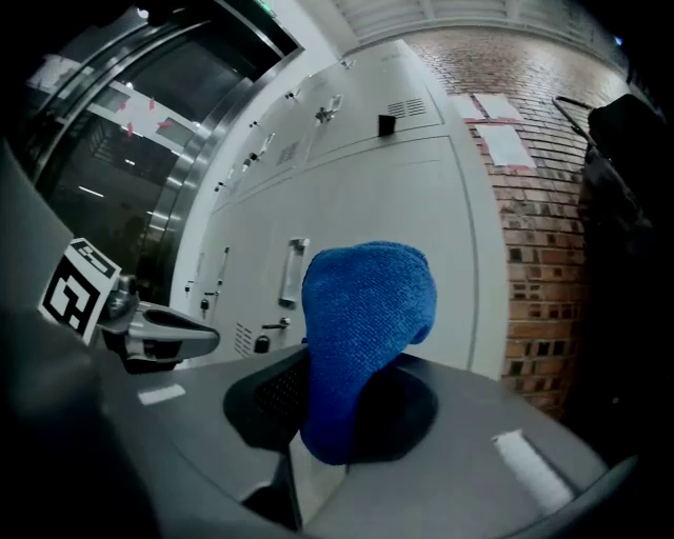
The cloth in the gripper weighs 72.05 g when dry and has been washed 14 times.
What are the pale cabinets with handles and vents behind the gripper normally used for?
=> They are normally used for storing belongings or equipment securely.
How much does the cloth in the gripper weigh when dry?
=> 72.05 g
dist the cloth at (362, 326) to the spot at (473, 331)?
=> Around 0.117 m.
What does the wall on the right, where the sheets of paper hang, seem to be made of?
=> It seems to be made of bricks.
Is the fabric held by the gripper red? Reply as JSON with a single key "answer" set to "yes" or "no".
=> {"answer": "no"}
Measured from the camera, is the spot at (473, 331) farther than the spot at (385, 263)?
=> Yes.
